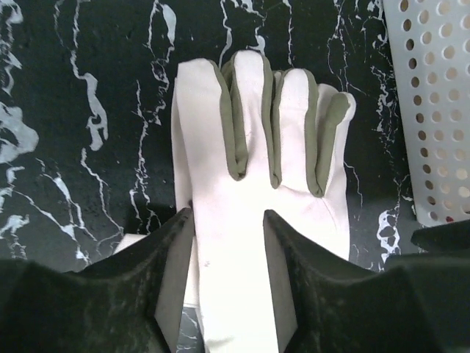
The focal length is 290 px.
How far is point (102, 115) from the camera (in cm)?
20.2
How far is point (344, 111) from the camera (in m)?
0.21
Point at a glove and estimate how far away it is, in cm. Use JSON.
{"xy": [258, 139], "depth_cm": 20.4}
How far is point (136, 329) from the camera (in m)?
0.07
